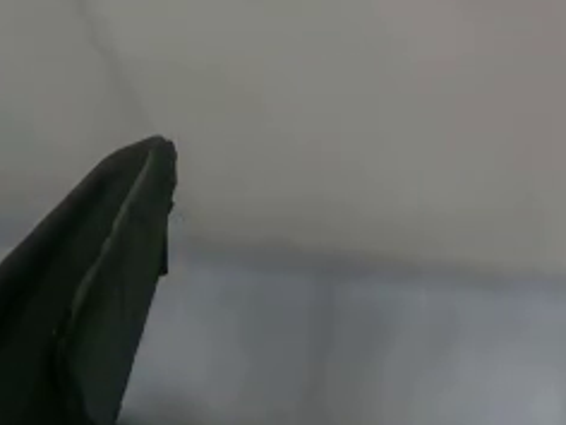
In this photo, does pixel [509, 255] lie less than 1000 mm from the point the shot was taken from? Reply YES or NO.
YES
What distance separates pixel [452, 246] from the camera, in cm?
about 69.9 cm
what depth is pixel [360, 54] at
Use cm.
about 53.3 cm
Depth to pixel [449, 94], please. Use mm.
about 541 mm
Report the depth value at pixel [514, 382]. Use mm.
about 762 mm
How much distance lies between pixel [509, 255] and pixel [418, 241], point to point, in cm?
about 8.3 cm
